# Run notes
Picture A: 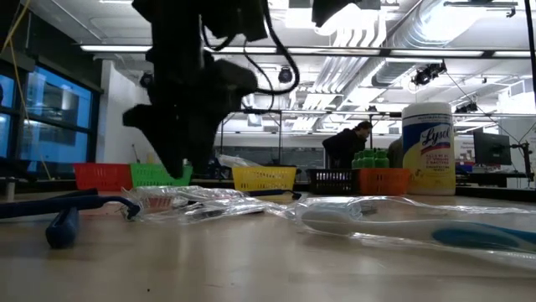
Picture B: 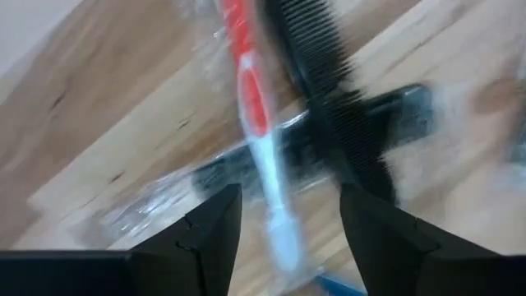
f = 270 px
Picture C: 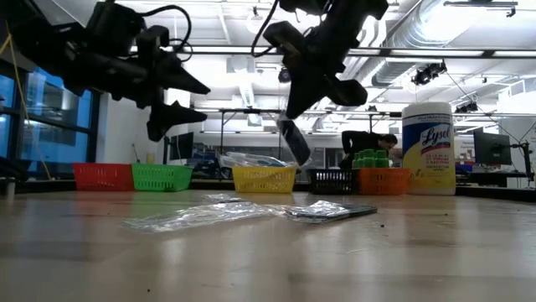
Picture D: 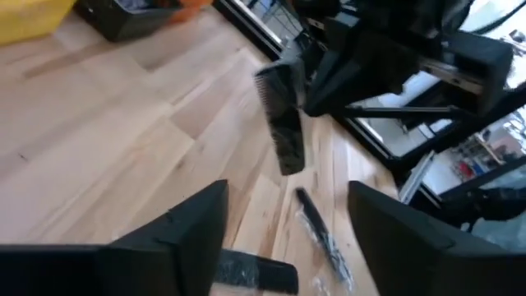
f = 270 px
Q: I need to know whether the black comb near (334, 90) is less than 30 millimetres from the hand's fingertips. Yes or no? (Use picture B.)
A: No.
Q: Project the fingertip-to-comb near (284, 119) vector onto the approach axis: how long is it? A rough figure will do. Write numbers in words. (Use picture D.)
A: One hundred nineteen millimetres.
